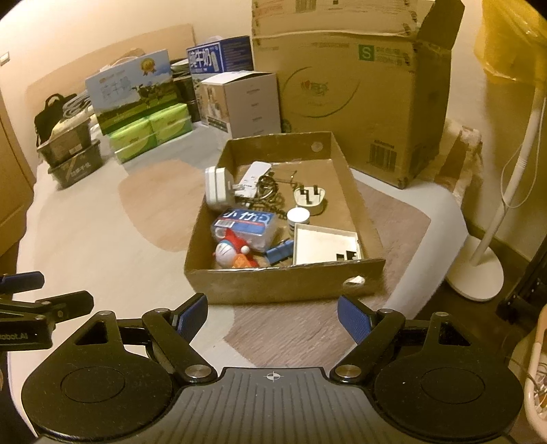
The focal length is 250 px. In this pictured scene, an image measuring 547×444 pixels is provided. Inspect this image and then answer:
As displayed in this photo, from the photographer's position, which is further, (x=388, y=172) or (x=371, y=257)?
(x=388, y=172)

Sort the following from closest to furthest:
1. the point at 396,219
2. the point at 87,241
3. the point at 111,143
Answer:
the point at 396,219, the point at 87,241, the point at 111,143

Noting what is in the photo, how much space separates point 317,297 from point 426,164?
0.419 meters

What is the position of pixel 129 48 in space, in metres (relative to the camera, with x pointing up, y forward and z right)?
(1.312, 1.208, -0.998)

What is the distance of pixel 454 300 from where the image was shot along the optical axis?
738 millimetres

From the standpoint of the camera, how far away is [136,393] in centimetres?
4.4

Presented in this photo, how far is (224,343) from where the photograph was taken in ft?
0.843

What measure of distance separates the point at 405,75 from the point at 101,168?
82.2 cm

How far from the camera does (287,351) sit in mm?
242

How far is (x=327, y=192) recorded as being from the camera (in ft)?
1.406

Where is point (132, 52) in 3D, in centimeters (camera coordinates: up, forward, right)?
(121.0, 115.7, -91.7)

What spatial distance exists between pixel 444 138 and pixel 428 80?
1.158 feet

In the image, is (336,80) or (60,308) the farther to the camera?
(336,80)

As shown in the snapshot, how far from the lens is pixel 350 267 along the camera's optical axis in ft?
0.804

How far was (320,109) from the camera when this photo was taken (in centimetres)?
45.7

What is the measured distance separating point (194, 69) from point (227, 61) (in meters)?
0.187

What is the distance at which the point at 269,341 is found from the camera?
0.832 feet

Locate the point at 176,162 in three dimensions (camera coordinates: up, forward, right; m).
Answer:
(0.184, 0.588, -0.239)

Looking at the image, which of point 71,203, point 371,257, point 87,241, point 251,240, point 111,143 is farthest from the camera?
point 111,143

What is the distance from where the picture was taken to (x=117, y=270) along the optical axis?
13.74 inches

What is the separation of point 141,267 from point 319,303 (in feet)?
0.862

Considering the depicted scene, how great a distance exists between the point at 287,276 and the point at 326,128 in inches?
13.98

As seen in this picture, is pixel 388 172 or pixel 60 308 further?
pixel 388 172
